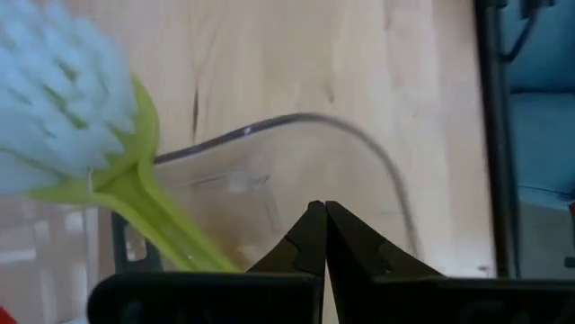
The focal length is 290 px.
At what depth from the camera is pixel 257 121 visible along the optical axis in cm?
18.3

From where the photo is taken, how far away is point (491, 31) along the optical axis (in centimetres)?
24.7

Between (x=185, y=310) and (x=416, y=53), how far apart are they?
0.808ft

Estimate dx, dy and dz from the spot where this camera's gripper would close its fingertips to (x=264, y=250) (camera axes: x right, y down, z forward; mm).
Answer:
(-26, 34, 72)

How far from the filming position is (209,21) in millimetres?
174

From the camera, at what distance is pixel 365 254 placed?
66 mm

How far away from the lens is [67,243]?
0.15m

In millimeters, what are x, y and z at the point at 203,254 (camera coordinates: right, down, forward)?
(-47, 48, 157)

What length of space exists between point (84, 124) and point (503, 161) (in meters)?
0.30

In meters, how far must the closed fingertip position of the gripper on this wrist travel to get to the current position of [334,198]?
0.09

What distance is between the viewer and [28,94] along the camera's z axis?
13.2cm

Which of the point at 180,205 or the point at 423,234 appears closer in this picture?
the point at 180,205

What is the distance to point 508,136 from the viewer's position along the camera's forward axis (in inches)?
9.63

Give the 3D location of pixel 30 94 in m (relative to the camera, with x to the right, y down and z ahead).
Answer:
(-0.120, -0.032, 0.132)

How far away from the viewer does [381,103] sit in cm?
21.5

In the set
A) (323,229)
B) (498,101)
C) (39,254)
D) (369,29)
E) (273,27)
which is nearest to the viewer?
(323,229)

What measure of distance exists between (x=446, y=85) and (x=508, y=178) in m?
0.10

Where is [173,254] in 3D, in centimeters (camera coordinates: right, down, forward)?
(-6.1, 4.7, 15.2)

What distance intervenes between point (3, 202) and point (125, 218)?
2.14 inches

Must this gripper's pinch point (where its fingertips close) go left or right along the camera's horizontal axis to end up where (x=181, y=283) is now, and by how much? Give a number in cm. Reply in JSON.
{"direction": "left", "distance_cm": 2.3}

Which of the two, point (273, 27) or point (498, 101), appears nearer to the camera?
point (273, 27)

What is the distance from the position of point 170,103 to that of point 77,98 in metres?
0.04

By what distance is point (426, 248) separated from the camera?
0.740 feet

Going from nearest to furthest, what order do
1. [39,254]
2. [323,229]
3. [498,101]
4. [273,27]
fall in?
[323,229], [39,254], [273,27], [498,101]

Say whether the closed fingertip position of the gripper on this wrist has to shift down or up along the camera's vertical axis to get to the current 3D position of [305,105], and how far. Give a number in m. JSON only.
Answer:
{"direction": "up", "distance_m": 0.059}

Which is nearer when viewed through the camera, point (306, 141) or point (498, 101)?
point (306, 141)

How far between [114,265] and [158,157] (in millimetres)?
61
